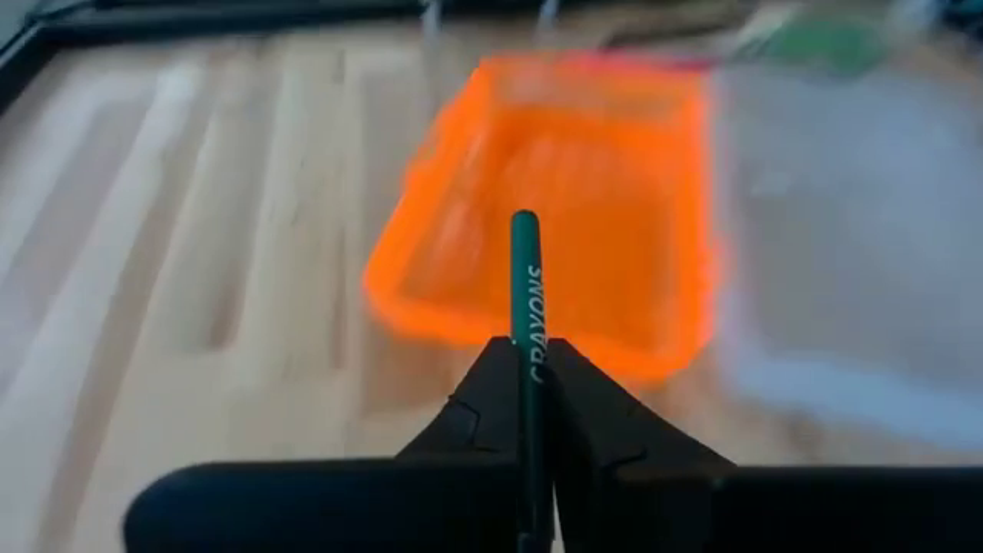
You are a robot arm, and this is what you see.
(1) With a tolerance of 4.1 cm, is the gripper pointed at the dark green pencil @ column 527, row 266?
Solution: yes
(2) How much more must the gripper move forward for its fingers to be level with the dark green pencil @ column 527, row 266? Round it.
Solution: Looks like 1 cm.
